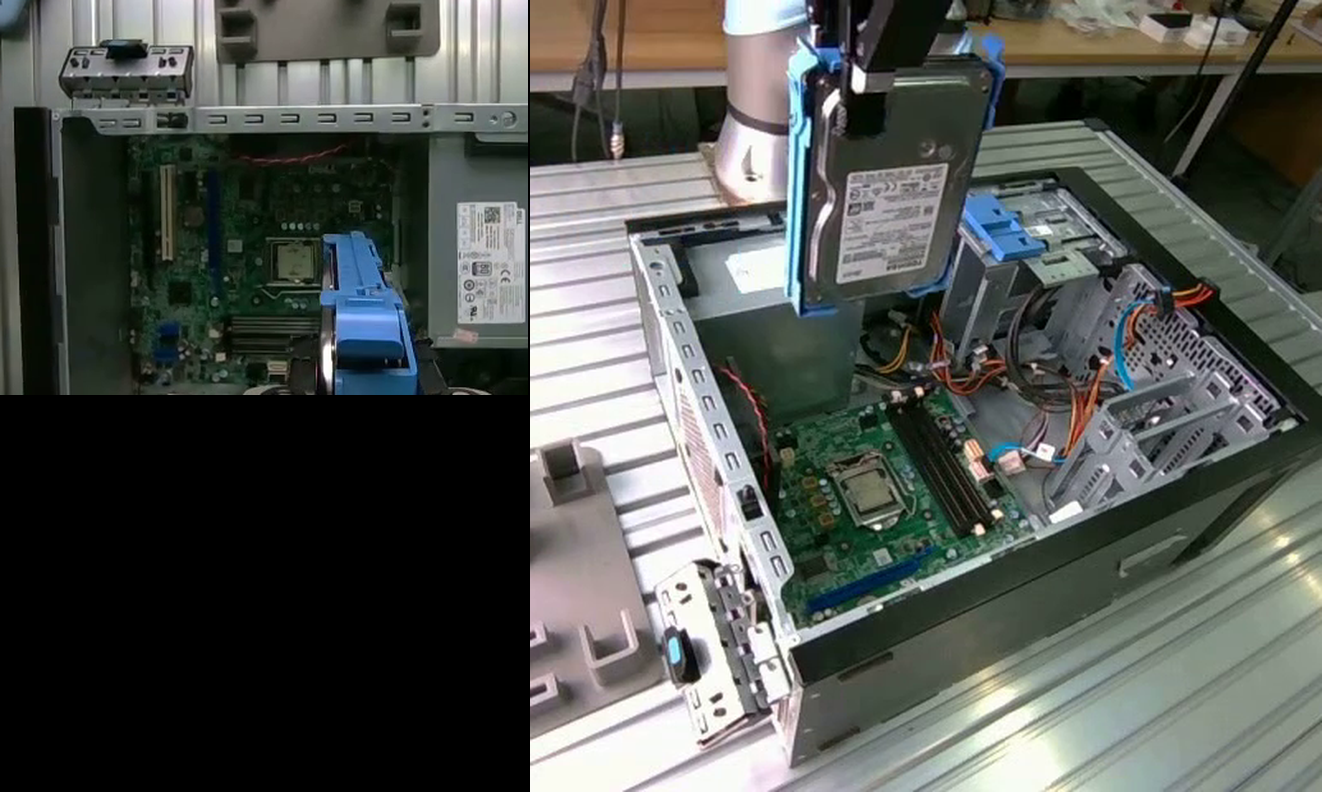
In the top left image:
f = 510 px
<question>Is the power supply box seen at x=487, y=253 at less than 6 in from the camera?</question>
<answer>no</answer>
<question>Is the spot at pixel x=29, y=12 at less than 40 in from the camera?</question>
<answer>yes</answer>
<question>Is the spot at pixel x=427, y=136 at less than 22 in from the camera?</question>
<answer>yes</answer>
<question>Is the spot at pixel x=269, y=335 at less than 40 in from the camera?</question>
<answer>yes</answer>
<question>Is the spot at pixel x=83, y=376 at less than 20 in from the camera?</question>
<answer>yes</answer>
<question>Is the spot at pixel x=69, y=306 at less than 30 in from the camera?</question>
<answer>yes</answer>
